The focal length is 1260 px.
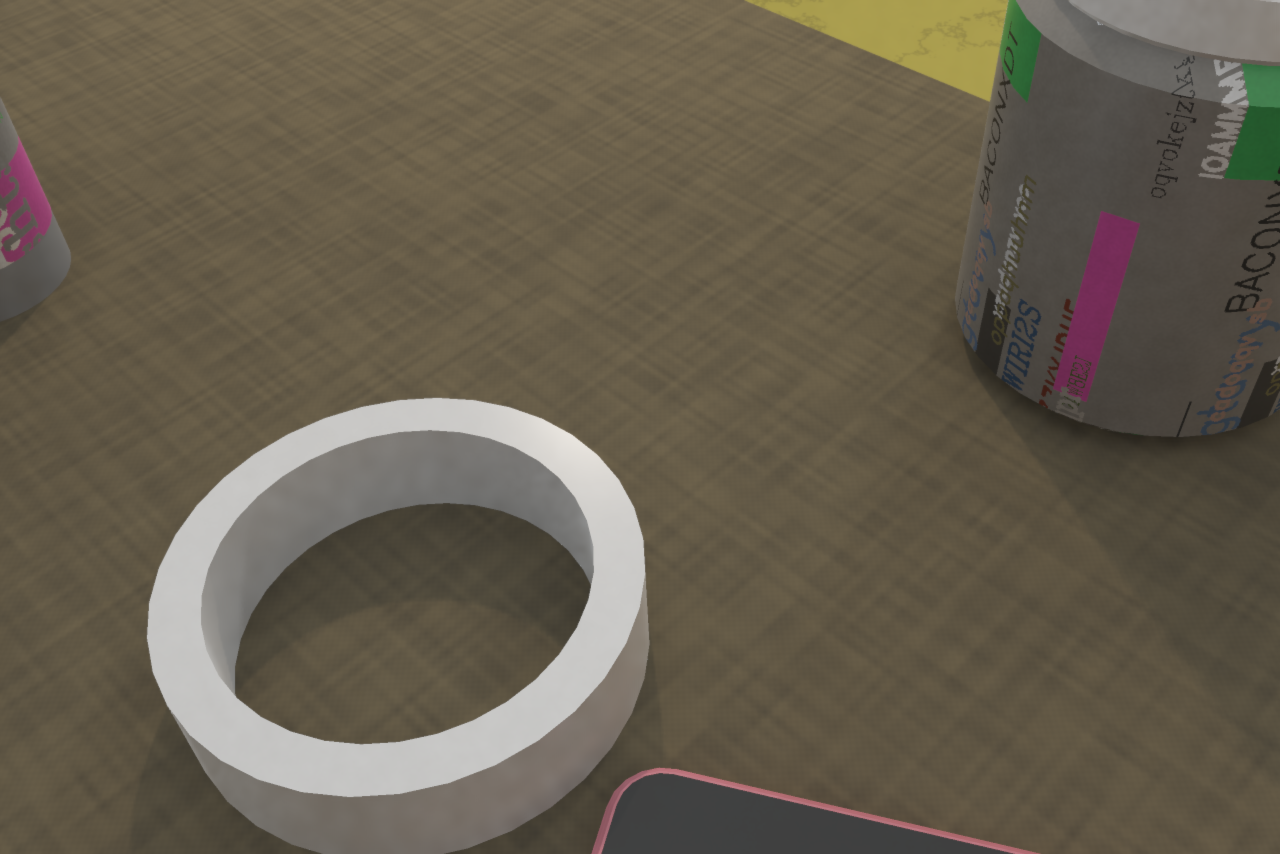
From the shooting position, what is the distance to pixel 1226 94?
227 mm

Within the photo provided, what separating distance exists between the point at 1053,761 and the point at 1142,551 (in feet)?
0.190

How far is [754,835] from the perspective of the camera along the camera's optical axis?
22.1cm

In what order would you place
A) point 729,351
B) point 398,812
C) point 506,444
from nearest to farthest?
point 398,812
point 506,444
point 729,351

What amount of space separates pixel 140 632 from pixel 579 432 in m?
0.107

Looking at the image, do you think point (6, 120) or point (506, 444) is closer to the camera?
point (506, 444)

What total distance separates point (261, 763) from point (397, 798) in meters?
0.025

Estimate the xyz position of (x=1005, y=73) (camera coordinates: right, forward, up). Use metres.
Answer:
(0.077, 0.266, 0.075)

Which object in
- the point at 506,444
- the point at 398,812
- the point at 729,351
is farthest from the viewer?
the point at 729,351

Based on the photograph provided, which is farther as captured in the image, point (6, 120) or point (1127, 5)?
point (6, 120)

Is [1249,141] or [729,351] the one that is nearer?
[1249,141]

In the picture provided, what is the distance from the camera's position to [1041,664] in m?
0.252

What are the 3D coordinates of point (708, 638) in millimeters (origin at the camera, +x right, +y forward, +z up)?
(14, 260, -44)

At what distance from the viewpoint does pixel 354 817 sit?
217 mm

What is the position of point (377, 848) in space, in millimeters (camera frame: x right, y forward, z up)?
(-47, 225, -75)

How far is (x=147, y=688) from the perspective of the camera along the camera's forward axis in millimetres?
257

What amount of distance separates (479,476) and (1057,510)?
0.422 feet

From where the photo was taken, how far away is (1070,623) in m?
0.259

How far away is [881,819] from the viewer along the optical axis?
8.75 inches

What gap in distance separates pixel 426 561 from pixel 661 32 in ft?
0.777

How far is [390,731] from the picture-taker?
247 millimetres

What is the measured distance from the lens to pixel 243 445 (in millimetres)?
304

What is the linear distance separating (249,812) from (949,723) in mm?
133
